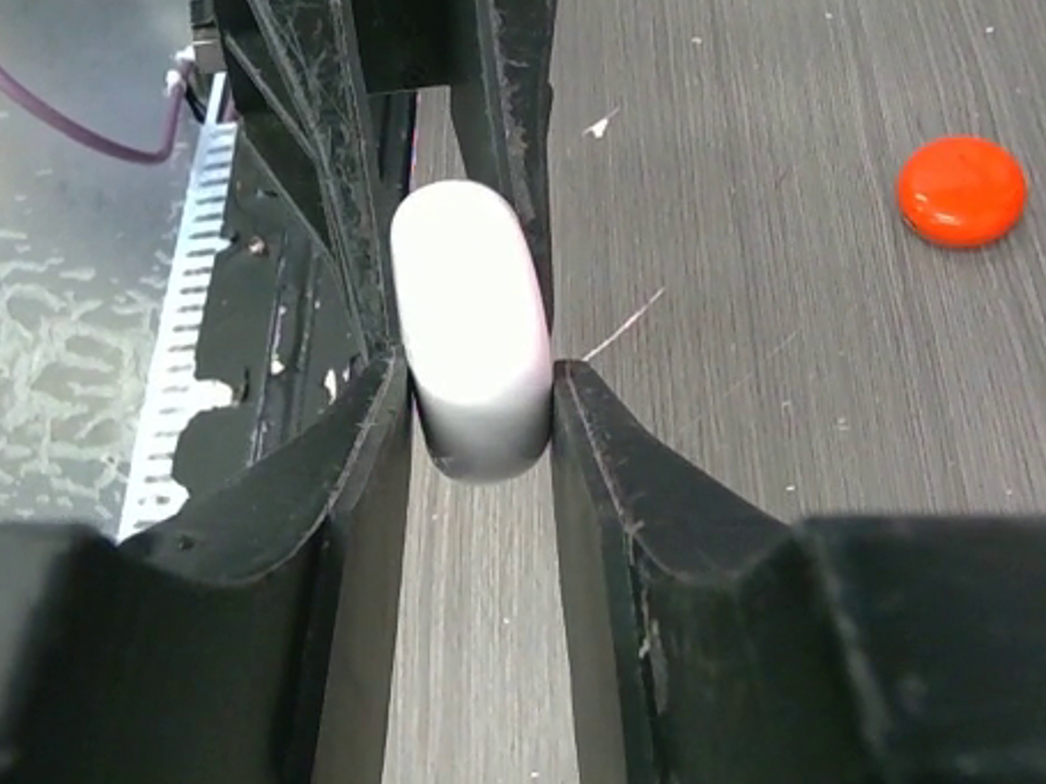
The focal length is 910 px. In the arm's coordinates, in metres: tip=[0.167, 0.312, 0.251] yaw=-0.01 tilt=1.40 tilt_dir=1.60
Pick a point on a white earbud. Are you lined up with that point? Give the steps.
White earbud: at (474, 327)
Going straight down, the gripper lands at: (482, 376)
Offset right in the image ≈ 0.004 m
Offset up in the image ≈ -0.003 m
Image right, in the arm's axes = (cos(yaw), sin(yaw)) = (cos(-0.01), sin(-0.01)) = (1.000, -0.010)
Image up, in the arm's axes = (-sin(yaw), cos(yaw)) = (0.010, 1.000)
Move = offset right × image right + offset up × image up = 0.004 × (1.000, -0.010) + (-0.003) × (0.010, 1.000) = (0.004, -0.003) m
Target = tip + move = (0.167, 0.312) + (0.004, -0.003) = (0.171, 0.309) m
Distance to move = √(0.004² + (-0.003)²) = 0.005 m
Lined up (within 0.02 m)? 0.005 < 0.02, so yes
